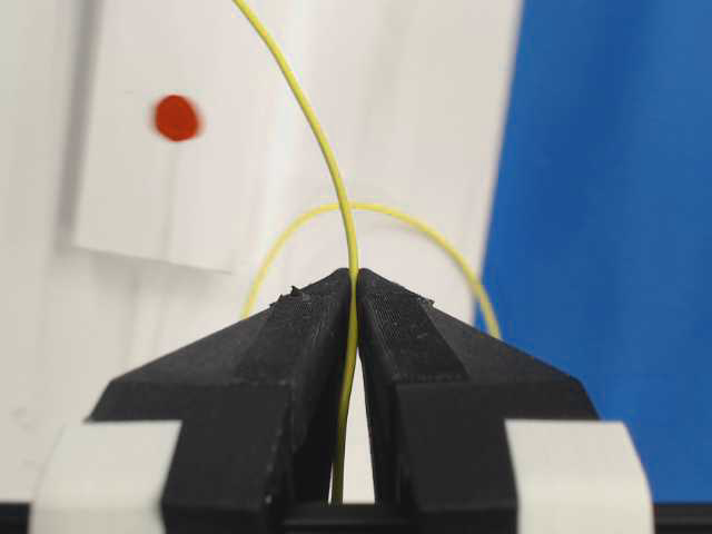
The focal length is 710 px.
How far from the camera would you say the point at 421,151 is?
258 mm

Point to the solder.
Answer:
(328, 156)

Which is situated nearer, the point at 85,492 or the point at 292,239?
the point at 85,492

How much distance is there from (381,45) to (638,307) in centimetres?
13.8

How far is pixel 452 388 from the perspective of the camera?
7.6cm

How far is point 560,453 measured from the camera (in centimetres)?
6.7

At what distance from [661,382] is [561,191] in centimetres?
8.4

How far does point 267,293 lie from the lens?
0.257 metres

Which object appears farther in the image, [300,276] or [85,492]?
[300,276]

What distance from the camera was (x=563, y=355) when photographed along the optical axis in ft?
0.890

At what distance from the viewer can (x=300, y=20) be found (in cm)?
25.3

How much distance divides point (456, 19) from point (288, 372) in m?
0.208

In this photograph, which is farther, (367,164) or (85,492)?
(367,164)

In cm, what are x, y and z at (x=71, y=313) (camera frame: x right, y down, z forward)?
(-9.7, 1.8, 25.3)

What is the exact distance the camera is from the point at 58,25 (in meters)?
0.248

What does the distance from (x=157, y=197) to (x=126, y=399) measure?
0.551ft

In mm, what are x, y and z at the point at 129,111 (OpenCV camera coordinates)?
(-69, -49, 229)

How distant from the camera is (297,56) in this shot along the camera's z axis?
0.832ft
